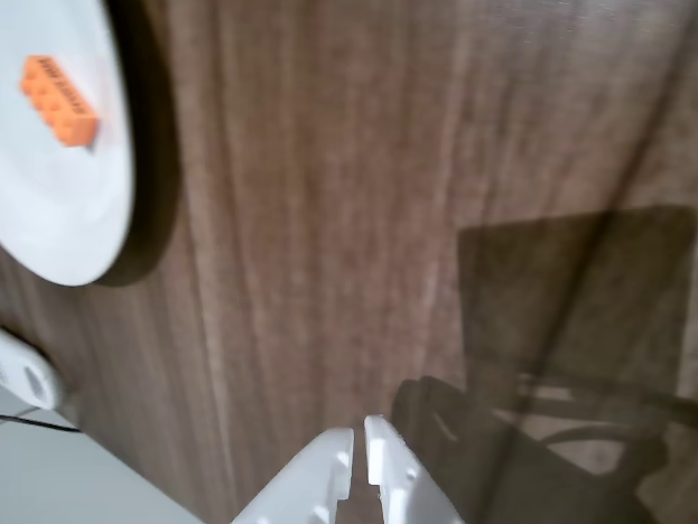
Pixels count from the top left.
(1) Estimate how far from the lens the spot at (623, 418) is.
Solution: 10.8 cm
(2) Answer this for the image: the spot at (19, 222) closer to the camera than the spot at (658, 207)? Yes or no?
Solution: no
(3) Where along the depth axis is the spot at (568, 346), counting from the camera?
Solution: 11.0 cm
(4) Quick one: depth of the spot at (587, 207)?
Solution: 9.8 cm
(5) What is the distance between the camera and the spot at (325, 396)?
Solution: 16.2 cm
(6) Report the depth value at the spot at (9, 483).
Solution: 30.8 cm
